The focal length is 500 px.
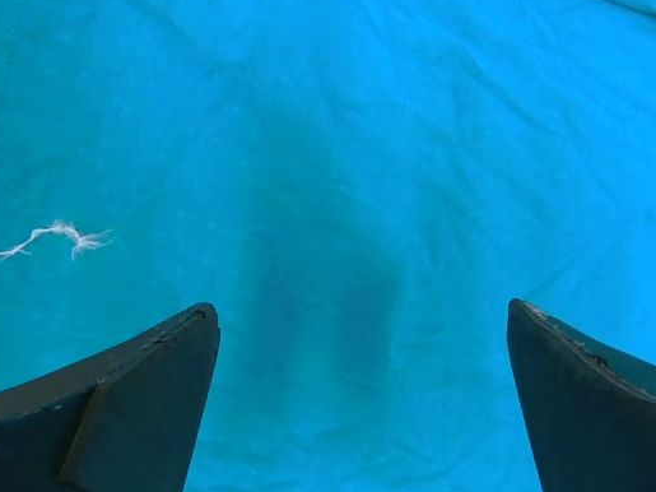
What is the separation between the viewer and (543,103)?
215 mm

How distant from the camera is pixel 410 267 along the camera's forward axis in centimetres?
19.9

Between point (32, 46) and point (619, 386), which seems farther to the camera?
point (32, 46)

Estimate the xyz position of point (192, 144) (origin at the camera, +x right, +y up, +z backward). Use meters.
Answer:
(-0.051, 0.038, -0.192)

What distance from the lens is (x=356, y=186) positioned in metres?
0.199

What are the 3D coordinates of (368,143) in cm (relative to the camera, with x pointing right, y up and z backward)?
(1.7, 4.2, -20.2)

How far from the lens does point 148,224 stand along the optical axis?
0.187 metres

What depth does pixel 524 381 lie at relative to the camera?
0.129 meters

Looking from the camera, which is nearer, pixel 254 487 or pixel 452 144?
pixel 254 487

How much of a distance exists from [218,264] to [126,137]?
0.058 m

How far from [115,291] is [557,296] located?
17.6 centimetres

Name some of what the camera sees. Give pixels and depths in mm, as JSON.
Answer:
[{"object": "cloth", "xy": [363, 161], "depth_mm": 201}]

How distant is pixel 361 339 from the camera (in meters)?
0.193

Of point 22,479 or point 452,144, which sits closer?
point 22,479

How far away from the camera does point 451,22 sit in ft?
0.699

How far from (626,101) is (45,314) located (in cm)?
25.8

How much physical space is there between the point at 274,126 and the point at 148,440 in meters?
0.128

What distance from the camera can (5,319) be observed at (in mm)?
177
